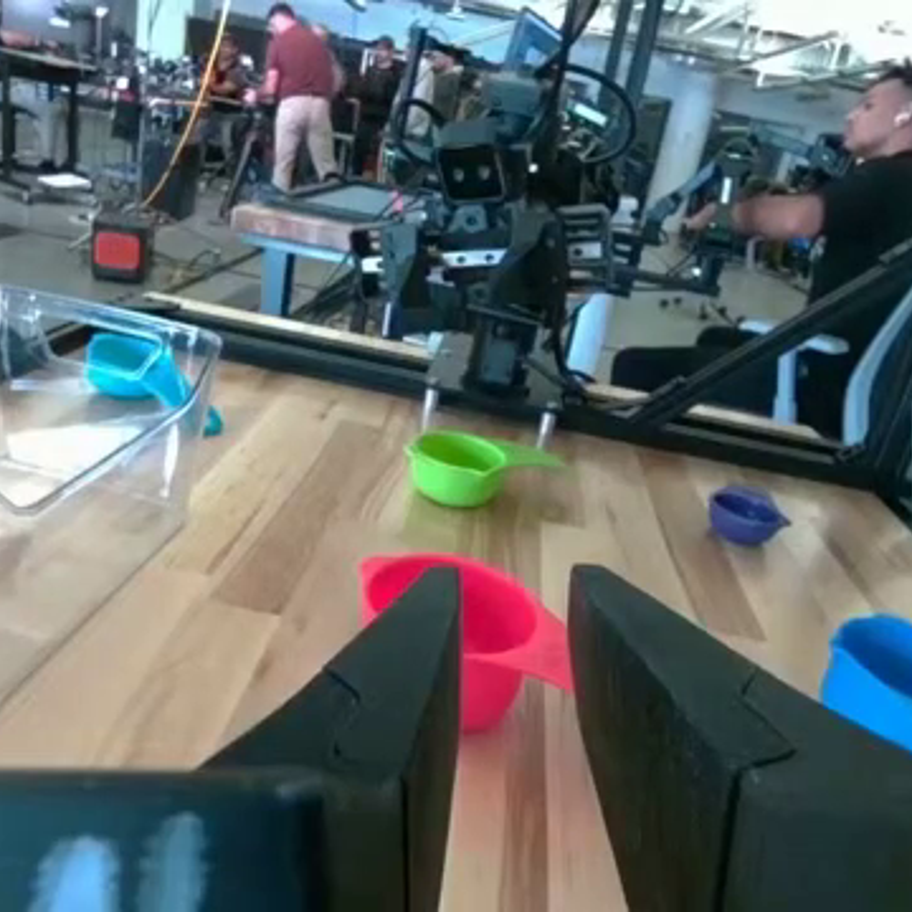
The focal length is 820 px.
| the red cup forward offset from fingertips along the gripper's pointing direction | 0.19 meters |
